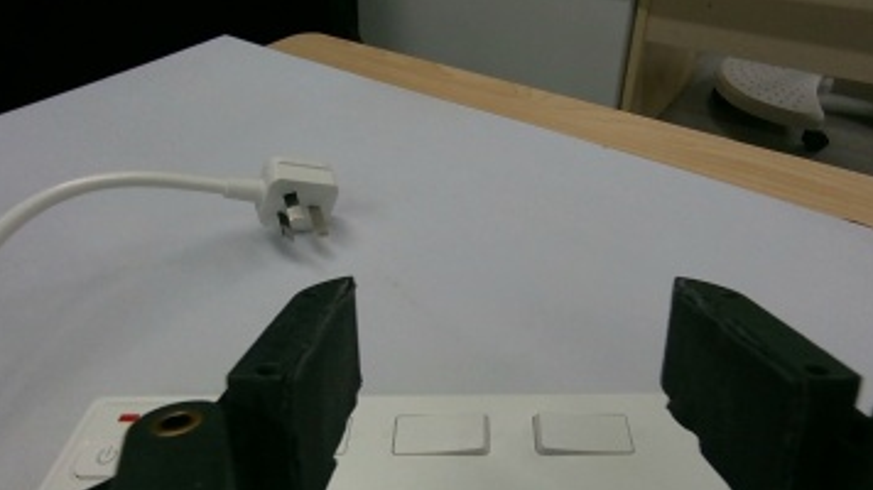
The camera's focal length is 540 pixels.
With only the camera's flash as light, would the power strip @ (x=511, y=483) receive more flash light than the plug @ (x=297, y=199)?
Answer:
Yes
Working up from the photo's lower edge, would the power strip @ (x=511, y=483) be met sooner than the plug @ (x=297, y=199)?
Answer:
Yes
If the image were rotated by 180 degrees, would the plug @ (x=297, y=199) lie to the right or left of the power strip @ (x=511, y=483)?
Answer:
Right
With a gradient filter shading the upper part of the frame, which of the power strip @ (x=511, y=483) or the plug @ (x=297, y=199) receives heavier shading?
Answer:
The plug
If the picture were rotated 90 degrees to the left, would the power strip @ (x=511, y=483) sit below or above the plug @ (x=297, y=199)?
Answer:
Above
